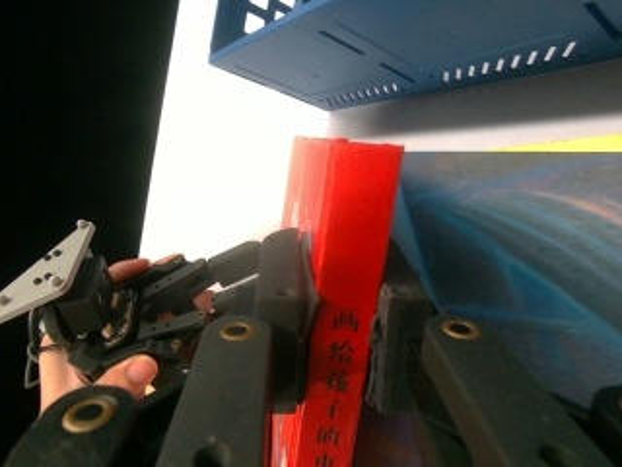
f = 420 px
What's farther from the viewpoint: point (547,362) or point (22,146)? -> point (22,146)
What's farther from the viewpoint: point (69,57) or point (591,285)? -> point (69,57)
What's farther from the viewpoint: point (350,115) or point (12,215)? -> point (12,215)
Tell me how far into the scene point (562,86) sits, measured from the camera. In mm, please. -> 170 mm
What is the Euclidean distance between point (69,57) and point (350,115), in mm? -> 1236 mm
